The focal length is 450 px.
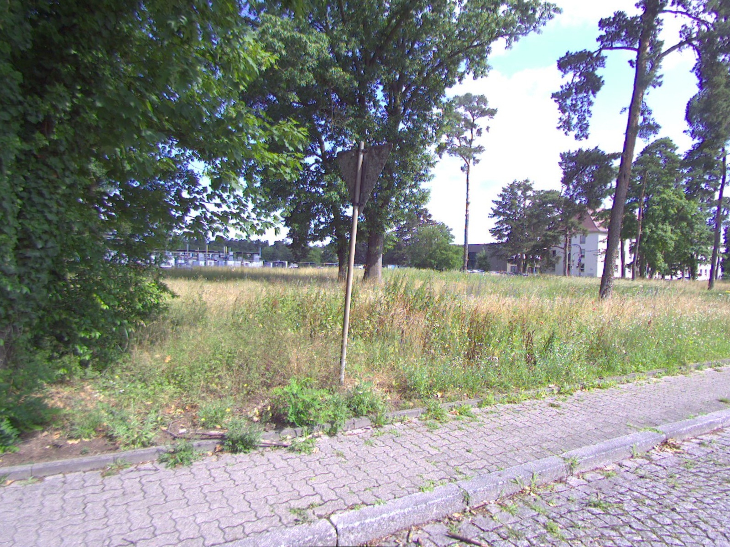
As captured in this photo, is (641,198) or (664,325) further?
(641,198)

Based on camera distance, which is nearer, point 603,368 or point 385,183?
point 603,368

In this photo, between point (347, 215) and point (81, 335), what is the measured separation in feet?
11.3

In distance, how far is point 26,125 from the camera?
367 centimetres

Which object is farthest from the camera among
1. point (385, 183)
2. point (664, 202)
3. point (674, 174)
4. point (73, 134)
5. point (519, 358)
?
point (664, 202)

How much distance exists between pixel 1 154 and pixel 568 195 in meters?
21.3

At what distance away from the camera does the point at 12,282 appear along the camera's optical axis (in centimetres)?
352

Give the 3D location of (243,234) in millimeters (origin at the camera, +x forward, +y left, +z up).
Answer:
(7123, 1939, 593)

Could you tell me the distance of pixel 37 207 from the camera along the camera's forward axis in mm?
4209

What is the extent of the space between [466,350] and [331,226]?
23.6 meters

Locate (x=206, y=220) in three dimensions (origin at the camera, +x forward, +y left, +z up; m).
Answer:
(6.92, 2.46, 0.79)

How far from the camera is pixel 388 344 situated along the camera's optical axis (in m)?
5.94

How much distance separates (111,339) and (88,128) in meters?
3.01

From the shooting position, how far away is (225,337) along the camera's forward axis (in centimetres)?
536

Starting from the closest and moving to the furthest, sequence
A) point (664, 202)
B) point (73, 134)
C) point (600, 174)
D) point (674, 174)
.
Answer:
point (73, 134), point (600, 174), point (674, 174), point (664, 202)

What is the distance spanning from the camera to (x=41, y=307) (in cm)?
503

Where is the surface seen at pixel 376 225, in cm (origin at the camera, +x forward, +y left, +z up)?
(2838, -68, 291)

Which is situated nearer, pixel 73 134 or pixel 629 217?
pixel 73 134

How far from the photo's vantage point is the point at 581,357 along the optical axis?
7.01m

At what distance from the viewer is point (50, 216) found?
4.35 meters

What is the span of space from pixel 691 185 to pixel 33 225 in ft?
289

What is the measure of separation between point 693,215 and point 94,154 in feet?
294

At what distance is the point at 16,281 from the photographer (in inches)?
147
